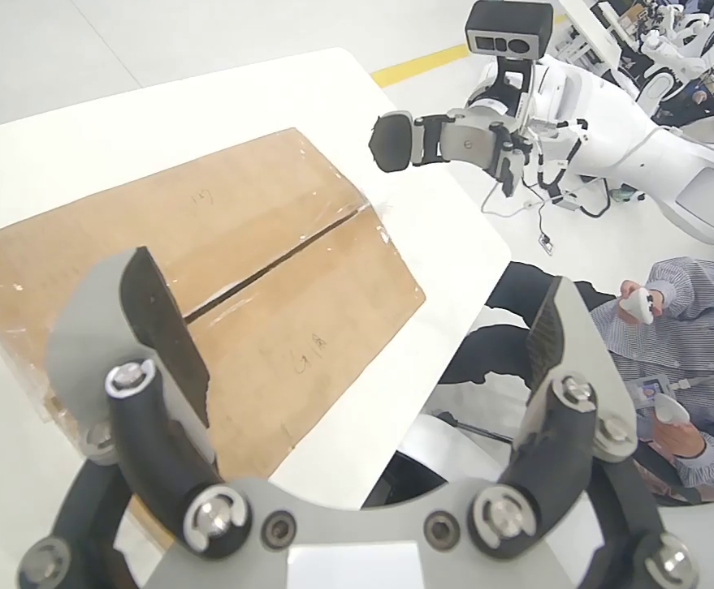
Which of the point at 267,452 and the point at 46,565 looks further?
the point at 267,452

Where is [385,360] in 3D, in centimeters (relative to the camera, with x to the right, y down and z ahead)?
(4.1, 9.4, 56.8)

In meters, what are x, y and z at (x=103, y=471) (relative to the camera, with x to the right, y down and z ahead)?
(-0.051, 0.036, 0.080)

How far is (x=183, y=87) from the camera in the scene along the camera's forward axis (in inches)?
21.33

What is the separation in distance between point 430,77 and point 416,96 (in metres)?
0.304

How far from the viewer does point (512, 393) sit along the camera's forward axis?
5.549ft

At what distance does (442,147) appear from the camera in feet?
1.215

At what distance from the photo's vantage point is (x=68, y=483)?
0.347 meters

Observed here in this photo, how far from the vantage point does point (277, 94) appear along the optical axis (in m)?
0.637

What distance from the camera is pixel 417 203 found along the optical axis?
73.7 cm

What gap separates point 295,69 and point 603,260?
275.5 cm

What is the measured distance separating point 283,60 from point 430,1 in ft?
9.332

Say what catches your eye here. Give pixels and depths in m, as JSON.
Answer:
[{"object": "striped shirt", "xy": [690, 357], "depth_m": 0.795}]

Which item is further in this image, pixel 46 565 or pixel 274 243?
pixel 274 243

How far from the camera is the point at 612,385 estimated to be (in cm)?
8.9

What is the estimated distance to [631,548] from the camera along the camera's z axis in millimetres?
68

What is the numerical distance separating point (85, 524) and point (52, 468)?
0.364 m

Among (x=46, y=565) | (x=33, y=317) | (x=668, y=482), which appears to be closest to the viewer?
(x=46, y=565)
